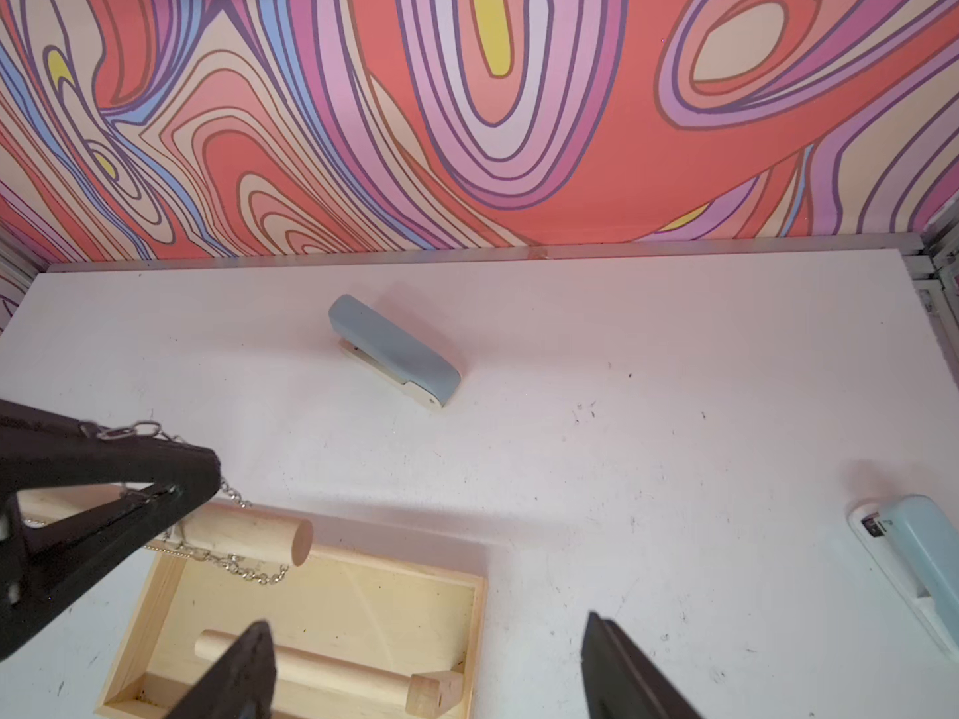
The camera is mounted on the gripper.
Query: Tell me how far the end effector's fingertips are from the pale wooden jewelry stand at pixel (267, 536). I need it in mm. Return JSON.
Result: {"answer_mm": 110}
